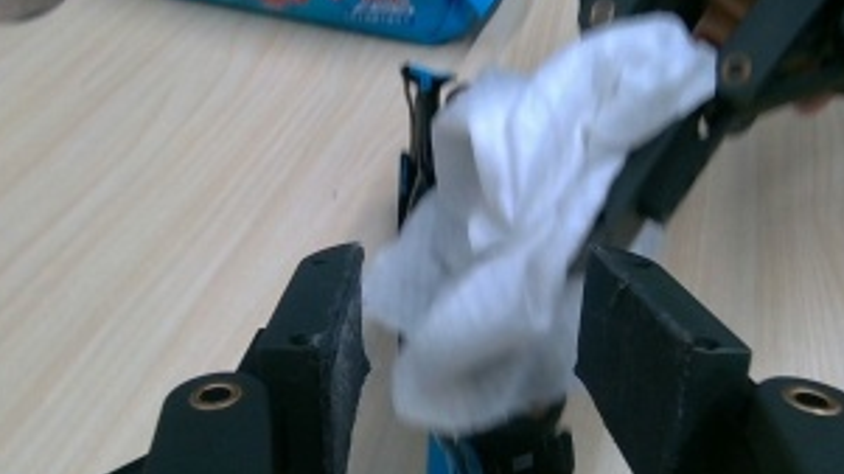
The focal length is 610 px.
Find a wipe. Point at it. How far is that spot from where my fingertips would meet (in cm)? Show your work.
Where the fingertips would meet: pixel (472, 293), depth: about 11.4 cm
Wipe: pixel (472, 287), depth: about 8.9 cm
Ahead = object depth - fingertip depth = 8.9 - 11.4 = -2.5 cm
Right of the fingertips: about -0.2 cm
Down from the fingertips: about -0.2 cm
Total distance = sqrt(ahead^2 + right^2 + down^2) = sqrt((-2.5)^2 + (-0.2)^2 + (-0.2)^2) = 2.5 cm
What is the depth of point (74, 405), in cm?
19.3
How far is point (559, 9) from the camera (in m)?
0.328
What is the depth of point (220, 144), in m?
0.270
